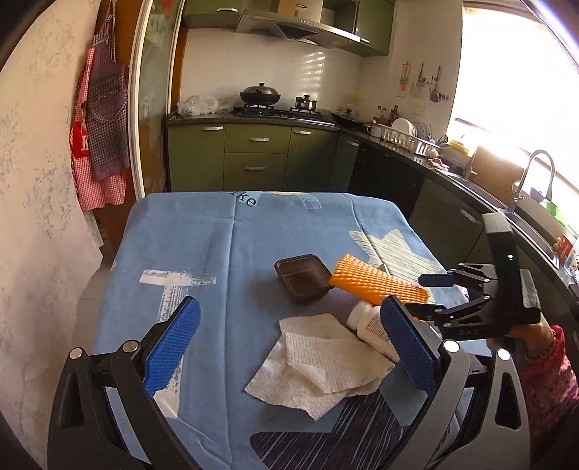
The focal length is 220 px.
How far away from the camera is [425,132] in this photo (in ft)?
4.39

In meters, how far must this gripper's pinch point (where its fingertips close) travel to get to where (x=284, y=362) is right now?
0.12

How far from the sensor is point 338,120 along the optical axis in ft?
5.50

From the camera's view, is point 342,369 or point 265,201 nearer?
point 342,369

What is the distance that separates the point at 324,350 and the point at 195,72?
6.763 feet

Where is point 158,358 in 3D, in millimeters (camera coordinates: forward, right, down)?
(65, -48, 45)

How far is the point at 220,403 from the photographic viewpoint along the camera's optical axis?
0.540ft

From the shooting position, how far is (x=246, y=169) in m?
1.54

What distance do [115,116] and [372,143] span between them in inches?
55.35

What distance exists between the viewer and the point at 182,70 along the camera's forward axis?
130.6 centimetres

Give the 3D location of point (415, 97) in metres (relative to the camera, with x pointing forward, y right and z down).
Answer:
(1.322, 1.047, -1.147)

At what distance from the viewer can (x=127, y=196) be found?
846 mm

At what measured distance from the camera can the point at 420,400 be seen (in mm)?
173

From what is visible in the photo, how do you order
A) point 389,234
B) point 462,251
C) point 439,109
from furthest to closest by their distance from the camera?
point 439,109 > point 462,251 > point 389,234

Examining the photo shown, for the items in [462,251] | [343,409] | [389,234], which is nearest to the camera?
[343,409]

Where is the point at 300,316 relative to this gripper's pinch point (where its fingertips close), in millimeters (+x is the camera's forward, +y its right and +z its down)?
(133, 16, 62)

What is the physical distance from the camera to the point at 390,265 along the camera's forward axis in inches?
14.76

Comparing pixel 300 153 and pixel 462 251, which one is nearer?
pixel 462 251

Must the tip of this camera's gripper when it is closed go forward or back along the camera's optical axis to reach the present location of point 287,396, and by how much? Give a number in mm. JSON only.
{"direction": "forward", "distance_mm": 40}

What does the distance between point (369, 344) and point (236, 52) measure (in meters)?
2.11

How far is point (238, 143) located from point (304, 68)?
1.05m

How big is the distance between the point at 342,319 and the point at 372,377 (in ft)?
0.31

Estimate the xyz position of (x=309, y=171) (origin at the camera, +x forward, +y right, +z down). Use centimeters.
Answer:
(170.3, 17.7, -53.1)

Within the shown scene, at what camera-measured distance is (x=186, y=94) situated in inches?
57.08

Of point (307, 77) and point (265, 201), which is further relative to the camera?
point (307, 77)

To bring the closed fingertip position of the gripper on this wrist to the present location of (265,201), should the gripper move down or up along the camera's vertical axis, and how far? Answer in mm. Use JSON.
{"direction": "up", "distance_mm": 112}

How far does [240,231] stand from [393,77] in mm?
2030
